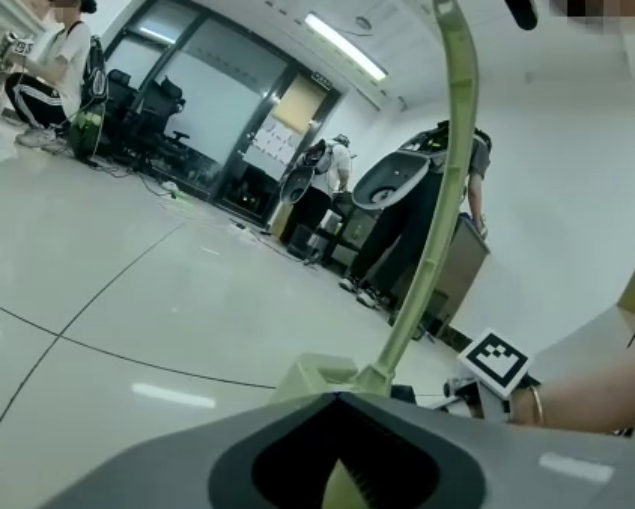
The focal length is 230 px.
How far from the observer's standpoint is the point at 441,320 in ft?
4.643

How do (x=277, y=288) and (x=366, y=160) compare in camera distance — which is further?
(x=366, y=160)

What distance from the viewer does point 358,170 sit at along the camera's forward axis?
11.017 feet

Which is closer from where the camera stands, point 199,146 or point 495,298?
point 495,298

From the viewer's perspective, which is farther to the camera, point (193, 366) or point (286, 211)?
point (286, 211)

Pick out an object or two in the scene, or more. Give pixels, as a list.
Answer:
- toilet brush [455, 160]

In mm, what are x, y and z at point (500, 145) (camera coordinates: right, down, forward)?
(1587, -1023, 1609)

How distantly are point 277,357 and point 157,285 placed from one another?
0.768ft

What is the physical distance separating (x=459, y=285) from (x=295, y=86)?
3519 mm

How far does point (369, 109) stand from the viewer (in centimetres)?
333.3

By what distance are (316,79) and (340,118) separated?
2.549 ft

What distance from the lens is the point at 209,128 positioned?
2.858 meters

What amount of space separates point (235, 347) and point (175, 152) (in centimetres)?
259.4

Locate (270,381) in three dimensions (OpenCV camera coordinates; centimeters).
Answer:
(-6.0, 15.5, 25.0)

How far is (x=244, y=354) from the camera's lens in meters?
0.283

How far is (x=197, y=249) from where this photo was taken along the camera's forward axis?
2.151ft

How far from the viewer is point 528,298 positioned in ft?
3.458

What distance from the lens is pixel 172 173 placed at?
2.810 meters
